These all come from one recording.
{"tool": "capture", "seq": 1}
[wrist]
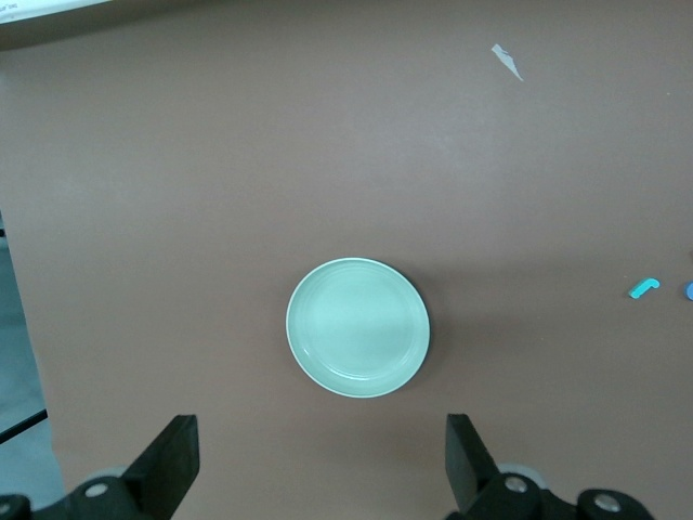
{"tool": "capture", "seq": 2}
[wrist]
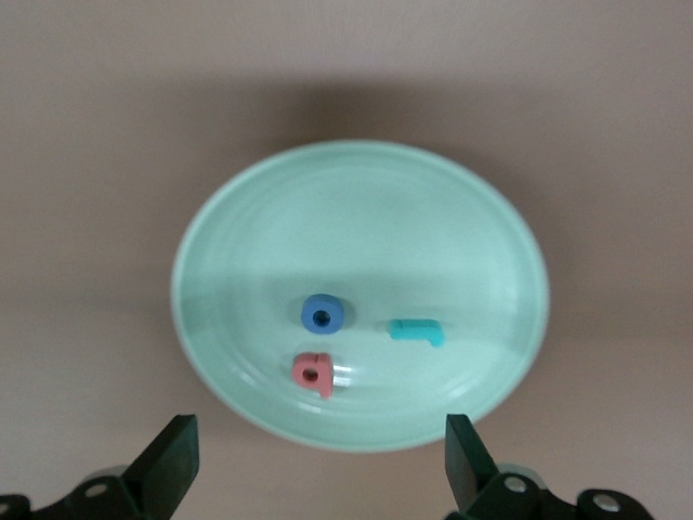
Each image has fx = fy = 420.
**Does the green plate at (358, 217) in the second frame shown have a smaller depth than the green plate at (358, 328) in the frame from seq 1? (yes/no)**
Yes

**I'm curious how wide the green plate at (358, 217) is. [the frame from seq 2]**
Approximately 19.9 cm

